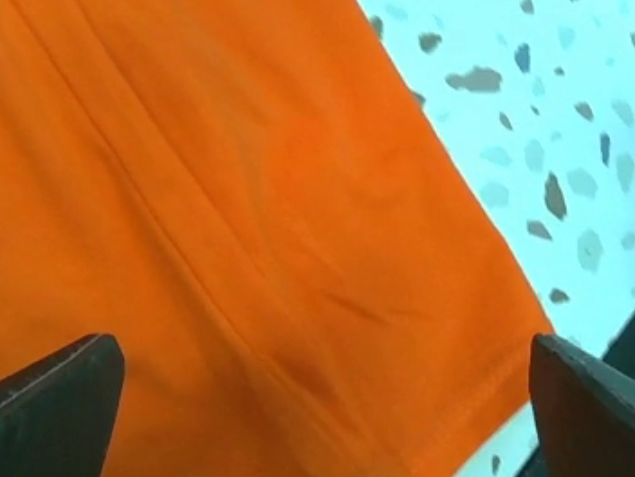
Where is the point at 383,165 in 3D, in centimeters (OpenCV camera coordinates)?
(2.4, -2.7, 25.6)

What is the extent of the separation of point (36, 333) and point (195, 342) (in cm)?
4.3

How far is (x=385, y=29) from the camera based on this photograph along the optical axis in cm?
27.9

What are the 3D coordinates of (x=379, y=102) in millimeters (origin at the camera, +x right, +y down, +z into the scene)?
(24, -51, 262)

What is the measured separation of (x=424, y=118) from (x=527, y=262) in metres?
0.072

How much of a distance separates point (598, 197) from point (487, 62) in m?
0.079

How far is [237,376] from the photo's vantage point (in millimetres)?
208

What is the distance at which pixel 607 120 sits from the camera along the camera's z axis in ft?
1.067

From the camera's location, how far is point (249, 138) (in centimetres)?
23.4

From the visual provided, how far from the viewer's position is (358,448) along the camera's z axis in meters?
0.212

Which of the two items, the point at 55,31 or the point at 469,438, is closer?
the point at 55,31

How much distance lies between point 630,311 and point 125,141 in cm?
22.1

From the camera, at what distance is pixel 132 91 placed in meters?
0.215

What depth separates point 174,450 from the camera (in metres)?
0.200

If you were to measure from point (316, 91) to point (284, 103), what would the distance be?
1.4 centimetres

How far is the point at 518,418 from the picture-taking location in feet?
0.846

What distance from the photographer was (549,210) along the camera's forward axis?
0.293 m

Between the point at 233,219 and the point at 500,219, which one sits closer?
the point at 233,219

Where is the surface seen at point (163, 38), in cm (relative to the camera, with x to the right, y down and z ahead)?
(-4.9, -6.4, 22.7)

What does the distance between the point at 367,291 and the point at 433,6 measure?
0.430 feet

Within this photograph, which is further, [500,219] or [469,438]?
[500,219]

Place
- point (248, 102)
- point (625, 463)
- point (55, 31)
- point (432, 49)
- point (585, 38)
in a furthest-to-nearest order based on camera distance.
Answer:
1. point (585, 38)
2. point (432, 49)
3. point (248, 102)
4. point (55, 31)
5. point (625, 463)

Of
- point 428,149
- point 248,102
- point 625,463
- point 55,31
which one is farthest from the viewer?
point 428,149
